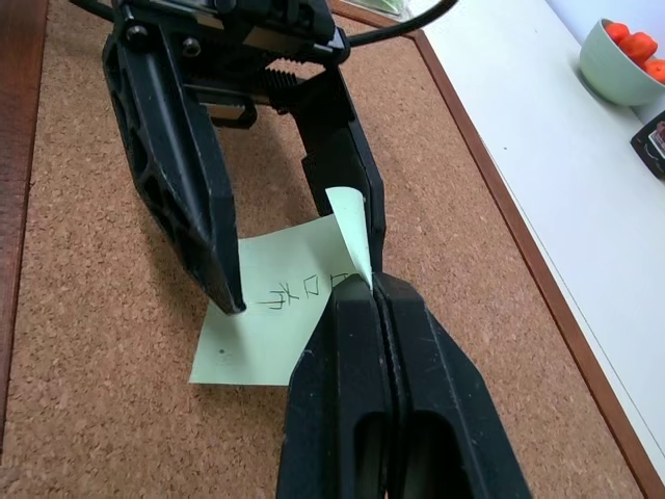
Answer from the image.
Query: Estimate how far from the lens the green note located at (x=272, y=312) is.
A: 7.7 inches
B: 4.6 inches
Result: B
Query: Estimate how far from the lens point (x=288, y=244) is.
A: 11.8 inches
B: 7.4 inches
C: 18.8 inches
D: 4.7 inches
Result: D
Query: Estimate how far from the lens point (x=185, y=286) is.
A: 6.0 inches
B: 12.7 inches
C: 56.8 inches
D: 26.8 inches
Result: A
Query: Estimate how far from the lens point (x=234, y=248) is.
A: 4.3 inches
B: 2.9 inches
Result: A
